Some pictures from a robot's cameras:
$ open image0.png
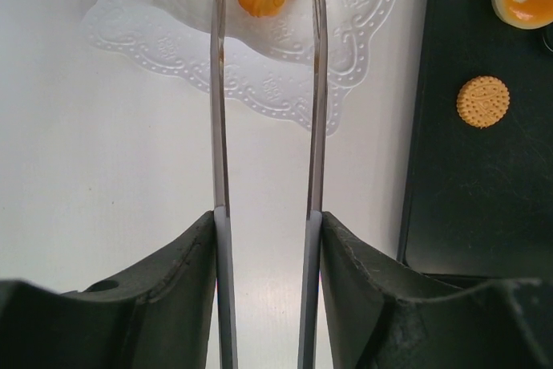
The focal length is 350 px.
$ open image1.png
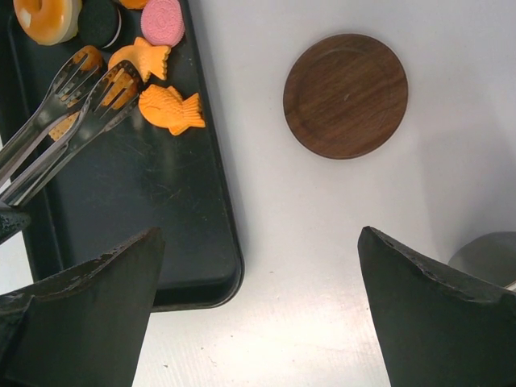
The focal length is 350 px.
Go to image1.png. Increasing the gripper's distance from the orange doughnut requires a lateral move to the right.
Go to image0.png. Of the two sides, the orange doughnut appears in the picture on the right.
